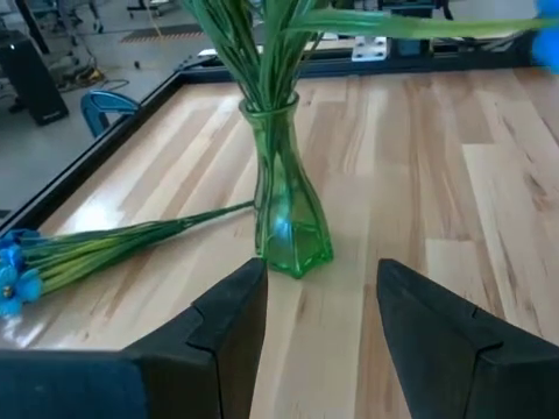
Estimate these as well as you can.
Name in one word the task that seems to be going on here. Arranging
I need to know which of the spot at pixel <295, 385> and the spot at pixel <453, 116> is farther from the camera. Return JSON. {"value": "spot at pixel <453, 116>"}
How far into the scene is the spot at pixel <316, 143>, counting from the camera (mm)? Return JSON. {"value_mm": 439}
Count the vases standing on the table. One vase
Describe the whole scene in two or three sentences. A green translucent vase holding green stems stands on a striped light wooden tabletop, with a bundle of stems with blue flowers lying to its left. Two black gripper fingers reach in from the bottom of the view. Behind the table is a grey floor with some equipment on it.
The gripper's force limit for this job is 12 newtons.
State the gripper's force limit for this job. The gripper's force limit is 12 newtons.
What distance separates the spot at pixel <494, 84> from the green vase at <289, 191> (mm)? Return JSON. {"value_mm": 410}
